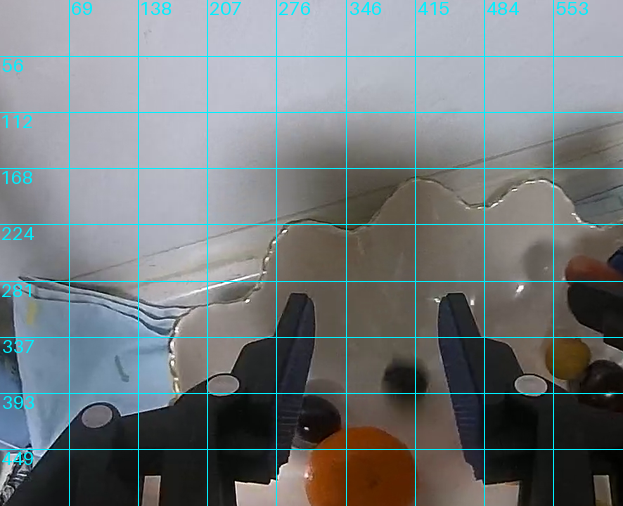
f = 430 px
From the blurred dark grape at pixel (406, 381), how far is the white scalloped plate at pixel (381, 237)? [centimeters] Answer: 7.3 cm
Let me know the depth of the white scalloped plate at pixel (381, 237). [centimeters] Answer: 20.4 cm
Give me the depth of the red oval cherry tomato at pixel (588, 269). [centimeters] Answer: 13.8 cm
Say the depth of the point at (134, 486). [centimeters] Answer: 7.4 cm
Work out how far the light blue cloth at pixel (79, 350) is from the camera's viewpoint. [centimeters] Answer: 20.9 cm
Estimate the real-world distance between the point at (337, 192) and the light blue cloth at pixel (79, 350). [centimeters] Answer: 16.4 cm
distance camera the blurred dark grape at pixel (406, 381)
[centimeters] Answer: 20.5 cm
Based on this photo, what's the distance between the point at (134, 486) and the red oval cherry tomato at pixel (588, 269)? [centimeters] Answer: 15.9 cm
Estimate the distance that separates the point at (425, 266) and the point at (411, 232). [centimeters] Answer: 1.9 cm
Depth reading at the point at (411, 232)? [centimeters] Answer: 20.4 cm
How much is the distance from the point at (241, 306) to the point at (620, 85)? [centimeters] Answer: 24.1 cm
